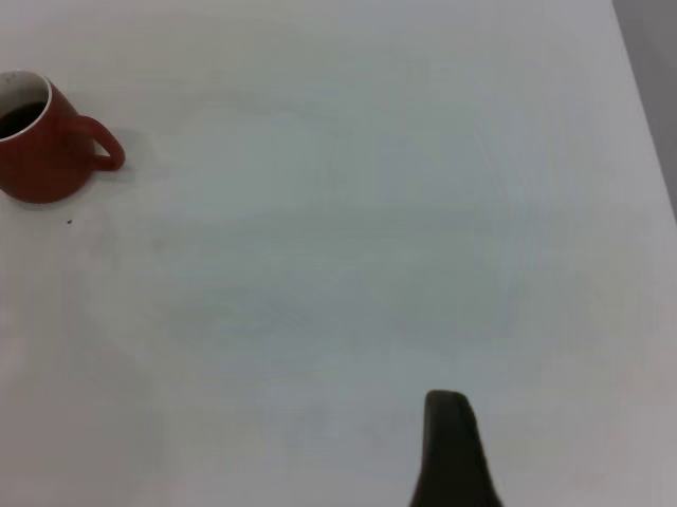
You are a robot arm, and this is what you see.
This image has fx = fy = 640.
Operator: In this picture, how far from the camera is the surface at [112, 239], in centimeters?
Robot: 55.5 centimeters
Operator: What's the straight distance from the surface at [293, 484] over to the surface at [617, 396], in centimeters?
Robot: 24.3 centimeters
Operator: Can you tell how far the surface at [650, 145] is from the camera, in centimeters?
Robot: 58.1 centimeters
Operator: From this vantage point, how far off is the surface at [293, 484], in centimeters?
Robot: 45.3 centimeters
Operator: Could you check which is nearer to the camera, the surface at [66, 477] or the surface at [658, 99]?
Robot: the surface at [66, 477]
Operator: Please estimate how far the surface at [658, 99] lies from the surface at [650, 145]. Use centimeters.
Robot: 25.1 centimeters
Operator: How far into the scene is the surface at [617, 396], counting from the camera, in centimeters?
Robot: 47.5 centimeters
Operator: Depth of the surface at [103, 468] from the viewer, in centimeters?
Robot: 46.3 centimeters
